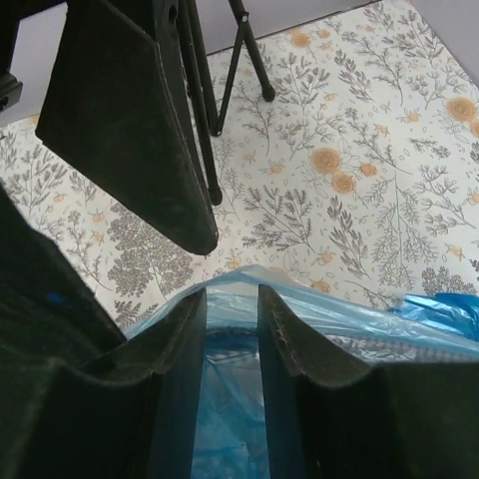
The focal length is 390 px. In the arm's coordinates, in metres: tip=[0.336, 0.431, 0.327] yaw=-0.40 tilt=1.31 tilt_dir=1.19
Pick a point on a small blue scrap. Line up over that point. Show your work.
Small blue scrap: pixel (464, 314)
Where the gripper would land: (258, 379)
Gap right in the image ~ 0.215 m
Gap up in the image ~ 0.058 m
Image right, in the arm's axes = (cos(yaw), sin(yaw)) = (cos(-0.40), sin(-0.40)) = (0.921, -0.389)
Image up, in the arm's axes = (-sin(yaw), cos(yaw)) = (0.389, 0.921)
Move = gap right * image right + gap up * image up = 0.215 * (0.921, -0.389) + 0.058 * (0.389, 0.921) = (0.221, -0.030) m
Goal = tip + move = (0.336, 0.431) + (0.221, -0.030) = (0.557, 0.401) m
Length of the move = sqrt(0.221**2 + (-0.030)**2) = 0.223 m
Lined up to begin with (within 0.02 m)? 0.223 >= 0.02, so no
